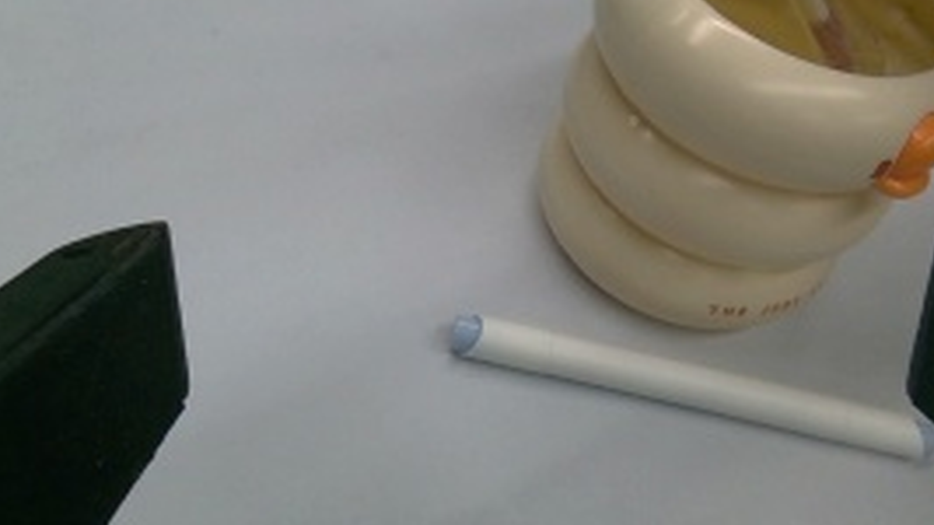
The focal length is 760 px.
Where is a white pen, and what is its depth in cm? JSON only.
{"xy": [683, 386], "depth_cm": 21.7}
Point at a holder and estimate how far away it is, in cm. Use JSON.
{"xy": [736, 155], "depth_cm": 18.0}
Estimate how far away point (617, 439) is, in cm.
21.3
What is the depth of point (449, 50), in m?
0.307
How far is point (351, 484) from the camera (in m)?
0.191
